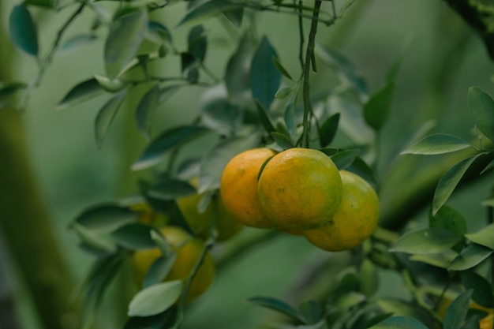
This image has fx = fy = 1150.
<question>Please estimate the real-world length of the citrus fruit cluster @ 301,196, taking its longest visible dimension.</question>
<answer>Approx. 11.9 cm</answer>
<question>Please estimate the real-world length of the green leaf @ 166,144, taking its longest visible dimension.</question>
<answer>Approx. 7.5 cm</answer>
<question>The green leaf @ 166,144 and the orange fruit @ 300,188: which one is nearer to the camera?</question>
<answer>The orange fruit</answer>
